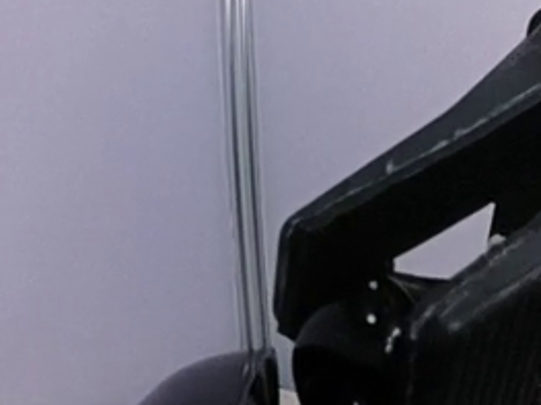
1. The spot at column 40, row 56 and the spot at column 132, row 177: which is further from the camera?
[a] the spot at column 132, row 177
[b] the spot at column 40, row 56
[a] the spot at column 132, row 177
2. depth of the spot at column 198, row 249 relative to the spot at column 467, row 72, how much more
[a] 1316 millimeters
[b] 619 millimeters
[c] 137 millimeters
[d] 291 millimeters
[c] 137 millimeters
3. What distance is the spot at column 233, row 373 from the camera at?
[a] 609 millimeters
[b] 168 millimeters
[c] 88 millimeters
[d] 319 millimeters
[c] 88 millimeters
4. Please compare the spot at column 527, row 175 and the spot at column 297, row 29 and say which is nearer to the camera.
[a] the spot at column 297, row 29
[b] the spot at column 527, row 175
[b] the spot at column 527, row 175
